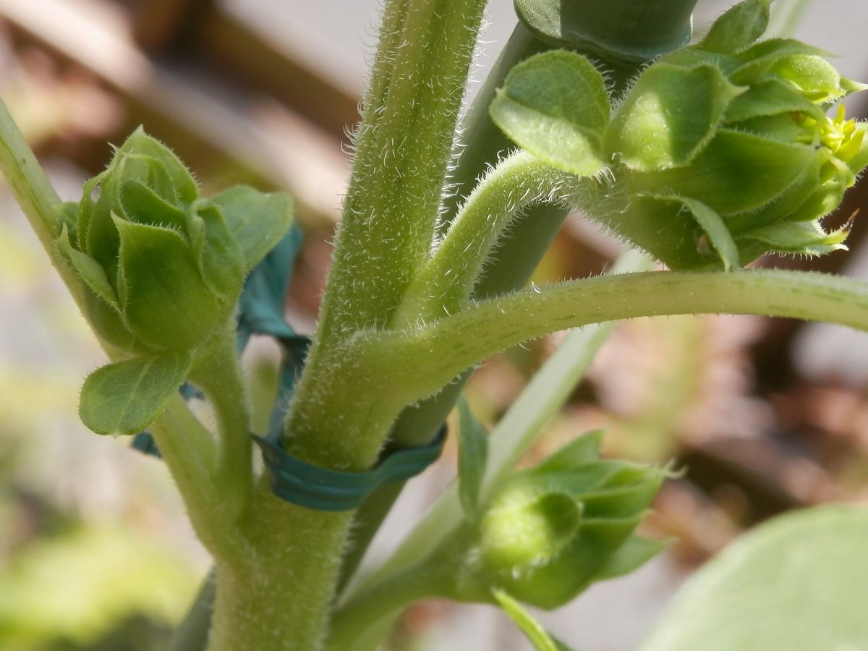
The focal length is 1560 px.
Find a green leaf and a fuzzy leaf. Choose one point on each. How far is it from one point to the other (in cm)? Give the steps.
Green leaf: pixel (668, 116), depth ~ 26.9 cm
Fuzzy leaf: pixel (732, 173), depth ~ 26.9 cm
Offset across the image ~ 1.5 cm
Depth offset = 26.9 - 26.9 = 0.0 cm
Distance = sqrt(offset across the image**2 + depth offset**2) = sqrt(1.5**2 + 0.0**2) = 1.5 cm
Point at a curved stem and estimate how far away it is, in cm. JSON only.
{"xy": [228, 420], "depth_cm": 32.1}
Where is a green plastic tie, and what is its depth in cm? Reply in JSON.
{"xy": [341, 482], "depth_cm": 31.9}
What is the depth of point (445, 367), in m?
0.29
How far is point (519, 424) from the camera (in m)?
0.38
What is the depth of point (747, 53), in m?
0.28
